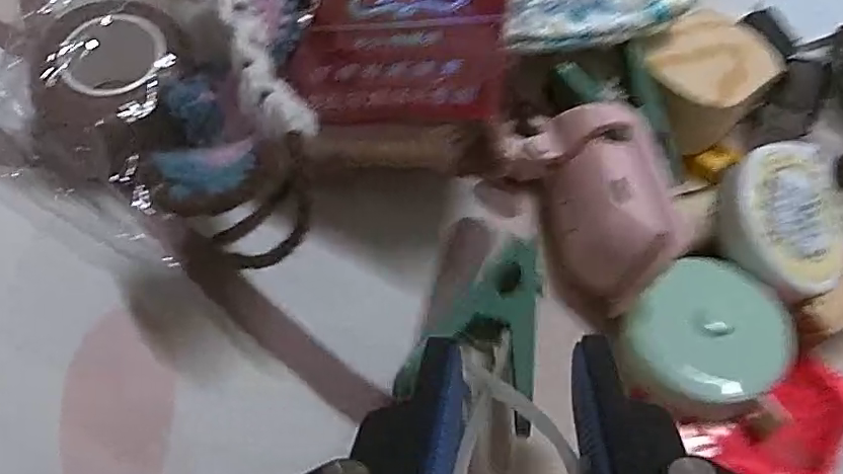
Wider than 6 cm? I mean the pink case. Return JSON.
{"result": false}
What's the z-distance of the green clip seen at (497, 306) from the camera, in cm? Return JSON.
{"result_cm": 13.9}
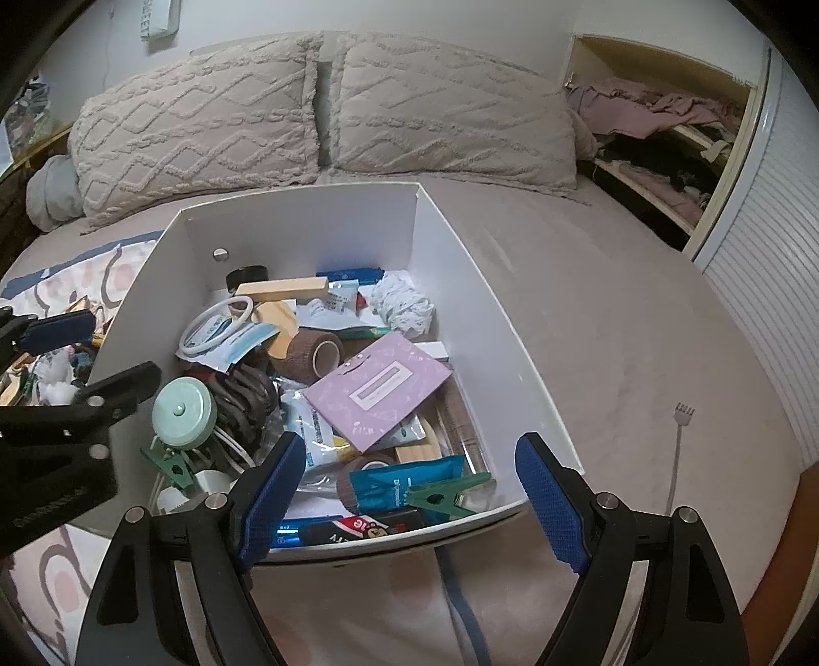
Wider than 2.1 cm? I mean the rough brown crepe bandage roll seen at (314, 352). Return JSON.
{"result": true}
What's the z-distance of the box from the camera, in cm? Return JSON.
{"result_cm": 30.4}
